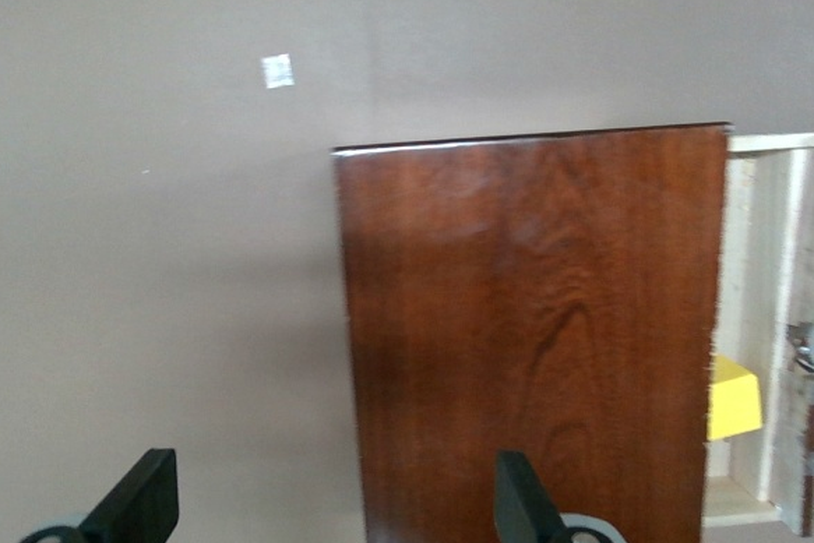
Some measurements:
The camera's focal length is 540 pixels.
Right or left: which way to slide the gripper toward the yellow block?
Right
find the forward offset of the yellow block from the fingertips along the gripper's pointing direction
(in inches)
10.4 inches
